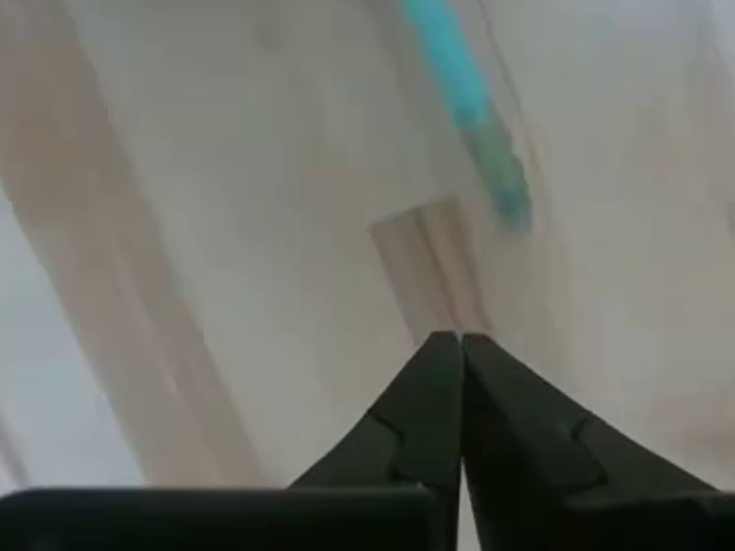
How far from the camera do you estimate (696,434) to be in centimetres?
15.8

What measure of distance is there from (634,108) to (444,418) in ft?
0.326

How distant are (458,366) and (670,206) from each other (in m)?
0.084

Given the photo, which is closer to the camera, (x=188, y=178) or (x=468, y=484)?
(x=468, y=484)

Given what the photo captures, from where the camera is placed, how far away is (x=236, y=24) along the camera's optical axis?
6.07 inches

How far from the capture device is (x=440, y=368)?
89mm

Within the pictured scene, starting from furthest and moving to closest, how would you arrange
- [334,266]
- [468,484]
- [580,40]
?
[334,266]
[580,40]
[468,484]

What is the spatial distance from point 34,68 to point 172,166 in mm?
44

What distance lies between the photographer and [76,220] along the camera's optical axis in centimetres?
17.7

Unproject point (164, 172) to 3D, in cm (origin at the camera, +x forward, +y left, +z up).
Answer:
(16.8, 5.2, 2.7)

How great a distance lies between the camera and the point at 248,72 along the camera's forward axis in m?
0.157

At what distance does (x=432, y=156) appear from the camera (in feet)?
0.502

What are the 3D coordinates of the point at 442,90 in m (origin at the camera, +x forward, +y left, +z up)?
(0.148, -0.017, 0.043)

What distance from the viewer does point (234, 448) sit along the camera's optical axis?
18.6cm

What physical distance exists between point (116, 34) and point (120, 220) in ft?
0.156

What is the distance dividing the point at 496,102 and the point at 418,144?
2.1cm

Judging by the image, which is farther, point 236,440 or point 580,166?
point 236,440

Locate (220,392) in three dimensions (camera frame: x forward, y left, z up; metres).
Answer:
(0.182, 0.040, -0.032)

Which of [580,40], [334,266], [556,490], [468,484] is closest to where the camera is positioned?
[556,490]

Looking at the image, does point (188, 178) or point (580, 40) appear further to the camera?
point (188, 178)

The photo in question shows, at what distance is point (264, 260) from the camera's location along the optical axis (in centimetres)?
16.9

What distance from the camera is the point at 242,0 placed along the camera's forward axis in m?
0.152

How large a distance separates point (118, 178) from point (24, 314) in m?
0.052
